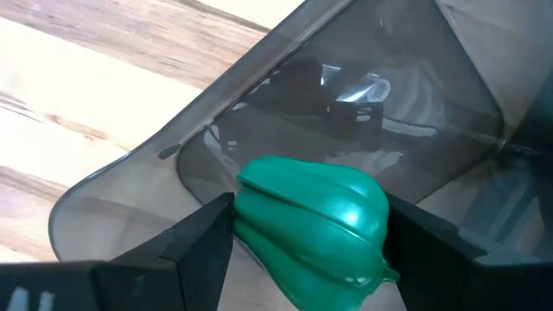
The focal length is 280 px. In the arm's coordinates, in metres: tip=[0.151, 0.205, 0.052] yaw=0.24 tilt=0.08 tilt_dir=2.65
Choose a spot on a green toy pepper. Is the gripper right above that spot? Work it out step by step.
Green toy pepper: pixel (312, 206)
Going straight down, the gripper lands at: (308, 203)
Offset right in the picture: about 0.000 m
Offset up in the picture: about 0.011 m
Picture right, in the arm's axes = (cos(yaw), sin(yaw)) = (cos(0.24), sin(0.24)) = (0.971, 0.238)
Picture up, in the arm's axes = (-sin(yaw), cos(yaw)) = (-0.238, 0.971)
Move = offset right * picture right + offset up * picture up = 0.000 * (0.971, 0.238) + 0.011 * (-0.238, 0.971) = (-0.003, 0.011) m
Goal = tip + move = (0.151, 0.205) + (-0.003, 0.011) = (0.148, 0.216) m
Length of the move = sqrt((-0.003)^2 + 0.011^2) = 0.011 m
Lined up (within 0.02 m)? 0.011 < 0.02, so yes
